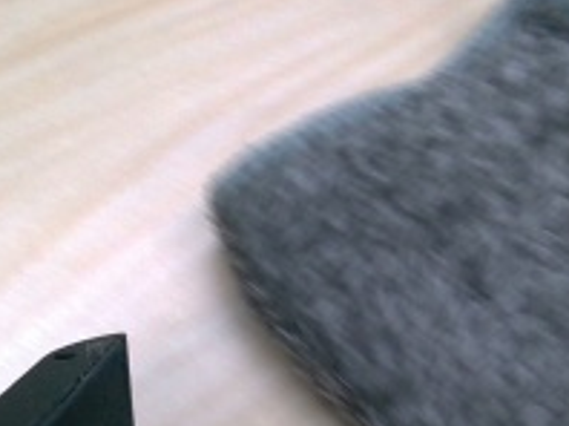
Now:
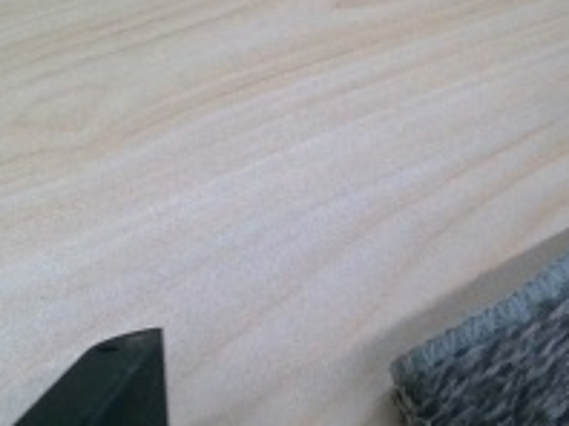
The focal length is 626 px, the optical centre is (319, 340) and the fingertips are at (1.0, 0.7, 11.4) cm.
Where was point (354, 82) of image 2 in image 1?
[197, 10]
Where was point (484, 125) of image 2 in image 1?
[306, 36]
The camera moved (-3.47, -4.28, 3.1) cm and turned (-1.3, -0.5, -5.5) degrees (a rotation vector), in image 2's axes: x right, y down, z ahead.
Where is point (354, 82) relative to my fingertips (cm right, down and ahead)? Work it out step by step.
In image 1: (197, 10)
Lens distortion: small
With the camera's turn undone = (197, 10) rotated by (1.3, 0.5, 5.5) degrees = (234, -18)
Parallax in x = 234 - 354 = -120 px
Pixels from centre = 234 - 319 = -85 px
Depth = (focal length × move right - pixels from centre × move ahead) / parallax = (626 × (-3.47) - (-85) × 3.1) / (-120) = (-2172.22 - (-263.5)) / (-120) = -1908.72 / (-120) = 15.9 cm
Right of the camera = (x - centre x) × depth / focal length = (354 - 319) × 15.9 / 626 = 0.9 cm
Down from the camera = (y - centre y) × depth / focal length = (82 - 340) × 15.9 / 626 = -6.6 cm
Offset = (right, down, depth) - fingertips = (0.9, -6.6, 15.9) - (1.0, 0.7, 11.4) = (-0.1, -7.3, 4.5) cm
Would the fingertips close on that exact spot? no
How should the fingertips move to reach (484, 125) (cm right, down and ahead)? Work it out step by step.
In image 1: (306, 36)
Lens distortion: small
With the camera's turn undone = (306, 36) rotated by (1.3, 0.5, 5.5) degrees = (342, 19)
Parallax in x = 342 - 484 = -142 px
Pixels from centre = 342 - 319 = 23 px
Depth = (focal length × move right - pixels from centre × move ahead) / parallax = (626 × (-3.47) - 23 × 3.1) / (-142) = (-2172.22 - 71.3) / (-142) = -2243.52 / (-142) = 15.8 cm
Right of the camera = (x - centre x) × depth / focal length = (484 - 319) × 15.8 / 626 = 4.2 cm
Down from the camera = (y - centre y) × depth / focal length = (125 - 340) × 15.8 / 626 = -5.4 cm
Offset = (right, down, depth) - fingertips = (4.2, -5.4, 15.8) - (1.0, 0.7, 11.4) = (3.2, -6.1, 4.4) cm
Would the fingertips close on that exact spot? no
